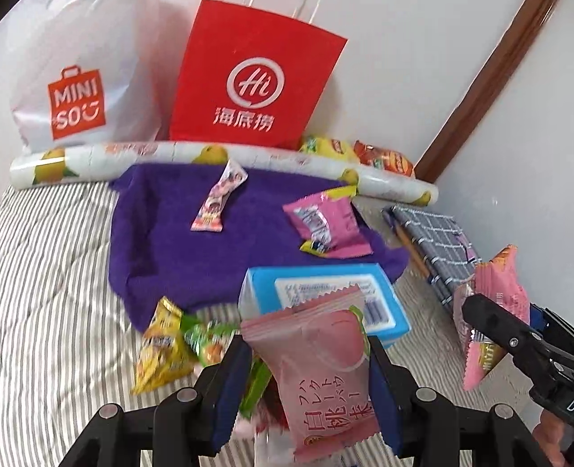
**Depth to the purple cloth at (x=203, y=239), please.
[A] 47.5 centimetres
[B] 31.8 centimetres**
[B] 31.8 centimetres

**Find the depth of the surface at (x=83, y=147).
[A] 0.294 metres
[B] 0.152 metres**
[A] 0.294 metres

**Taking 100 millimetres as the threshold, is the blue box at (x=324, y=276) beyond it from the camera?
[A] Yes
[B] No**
[A] Yes

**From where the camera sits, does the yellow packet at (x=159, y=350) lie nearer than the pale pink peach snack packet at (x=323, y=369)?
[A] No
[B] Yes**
[A] No

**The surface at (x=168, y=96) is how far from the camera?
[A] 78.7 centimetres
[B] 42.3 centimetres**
[B] 42.3 centimetres

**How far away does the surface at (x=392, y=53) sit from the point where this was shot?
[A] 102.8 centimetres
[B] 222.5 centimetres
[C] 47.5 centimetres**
[C] 47.5 centimetres

